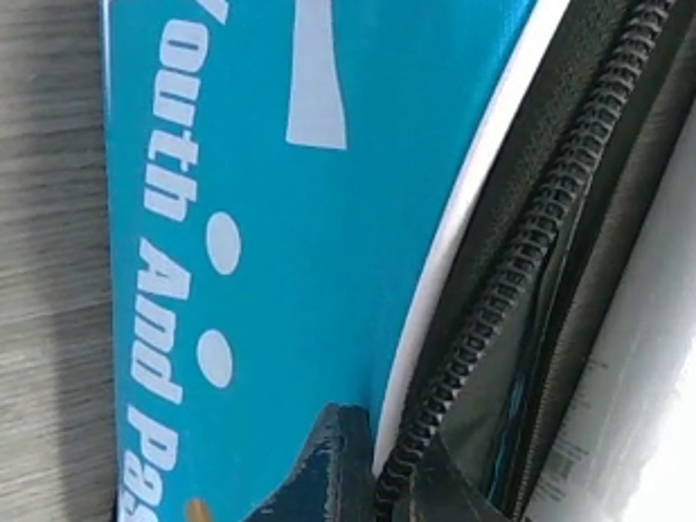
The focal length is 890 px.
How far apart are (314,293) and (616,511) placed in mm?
178

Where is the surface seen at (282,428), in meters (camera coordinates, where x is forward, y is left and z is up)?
(0.157, 0.011, -0.030)

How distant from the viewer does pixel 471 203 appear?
116mm

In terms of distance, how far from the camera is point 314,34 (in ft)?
0.473

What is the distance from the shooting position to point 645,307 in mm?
295

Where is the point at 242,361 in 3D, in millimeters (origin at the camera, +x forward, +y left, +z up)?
(166, 20, -19)

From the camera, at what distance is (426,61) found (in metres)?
0.124

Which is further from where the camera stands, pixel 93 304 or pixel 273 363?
pixel 93 304

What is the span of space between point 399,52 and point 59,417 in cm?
15.6

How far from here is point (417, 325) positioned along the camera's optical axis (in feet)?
0.388

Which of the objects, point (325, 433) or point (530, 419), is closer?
point (325, 433)

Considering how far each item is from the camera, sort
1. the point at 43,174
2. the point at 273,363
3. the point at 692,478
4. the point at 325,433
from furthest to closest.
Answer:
the point at 692,478 → the point at 43,174 → the point at 273,363 → the point at 325,433

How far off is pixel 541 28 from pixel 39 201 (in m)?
0.155

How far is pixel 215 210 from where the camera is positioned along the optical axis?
169 mm

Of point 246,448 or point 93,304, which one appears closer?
point 246,448

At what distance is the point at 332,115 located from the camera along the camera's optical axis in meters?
0.141

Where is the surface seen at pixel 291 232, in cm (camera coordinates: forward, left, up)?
(15.1, 0.9, 0.5)

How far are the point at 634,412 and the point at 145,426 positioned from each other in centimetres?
16.4

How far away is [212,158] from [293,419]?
0.168 feet

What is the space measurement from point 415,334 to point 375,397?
1.4cm

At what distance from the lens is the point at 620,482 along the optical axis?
28.0 cm

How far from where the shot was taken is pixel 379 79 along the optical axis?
0.131 m

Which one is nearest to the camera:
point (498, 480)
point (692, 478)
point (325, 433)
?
point (325, 433)
